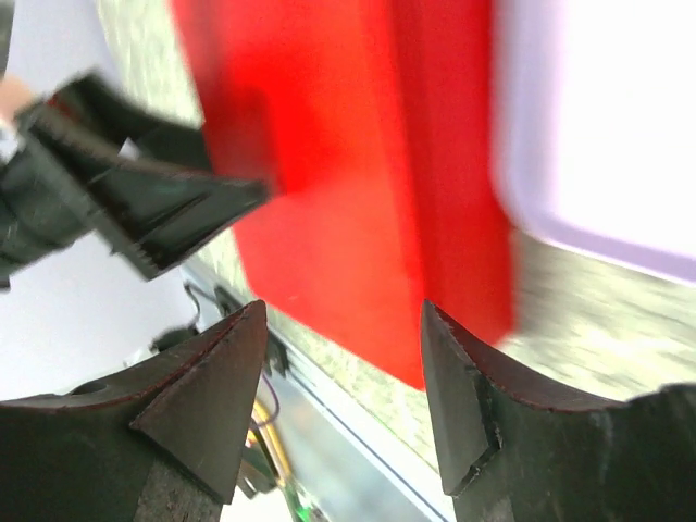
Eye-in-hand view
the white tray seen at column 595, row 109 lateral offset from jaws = right: 4.0 inches
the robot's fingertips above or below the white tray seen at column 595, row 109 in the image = below
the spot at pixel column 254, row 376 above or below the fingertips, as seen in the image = below
